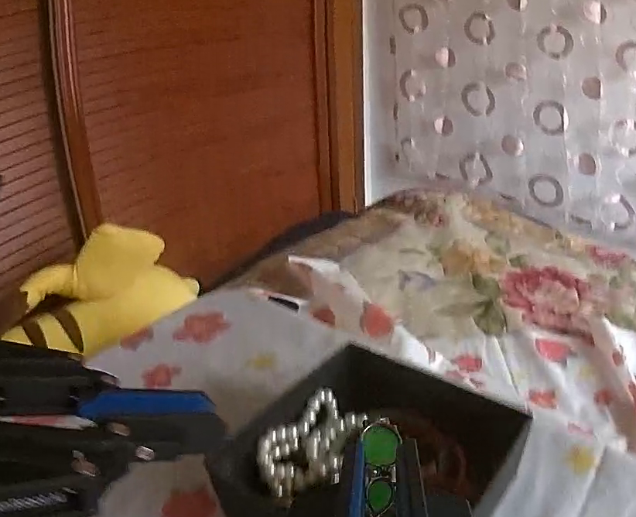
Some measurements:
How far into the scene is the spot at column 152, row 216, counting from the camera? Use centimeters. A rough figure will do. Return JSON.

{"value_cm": 95}

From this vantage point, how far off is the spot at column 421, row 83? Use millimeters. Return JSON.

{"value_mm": 2032}

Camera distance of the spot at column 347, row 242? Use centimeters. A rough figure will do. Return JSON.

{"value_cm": 114}

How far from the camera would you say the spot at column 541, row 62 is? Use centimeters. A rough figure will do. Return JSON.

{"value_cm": 165}

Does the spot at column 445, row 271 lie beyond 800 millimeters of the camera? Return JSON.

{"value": true}

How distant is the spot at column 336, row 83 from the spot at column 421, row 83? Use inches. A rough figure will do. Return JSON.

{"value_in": 36}

